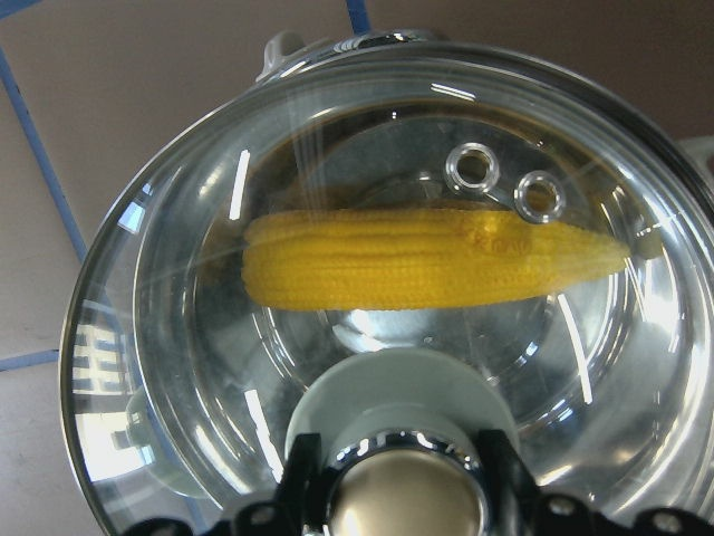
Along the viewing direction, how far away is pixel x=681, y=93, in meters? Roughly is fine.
Pixel x=681, y=93 sits about 0.27 m away.
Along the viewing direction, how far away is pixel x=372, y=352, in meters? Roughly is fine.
Pixel x=372, y=352 sits about 0.16 m away.
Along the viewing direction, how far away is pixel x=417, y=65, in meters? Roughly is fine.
Pixel x=417, y=65 sits about 0.17 m away.
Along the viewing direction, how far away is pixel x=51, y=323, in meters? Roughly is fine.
Pixel x=51, y=323 sits about 0.40 m away.
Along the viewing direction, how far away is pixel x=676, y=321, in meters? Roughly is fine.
Pixel x=676, y=321 sits about 0.20 m away.
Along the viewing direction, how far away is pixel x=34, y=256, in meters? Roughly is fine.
Pixel x=34, y=256 sits about 0.39 m away.
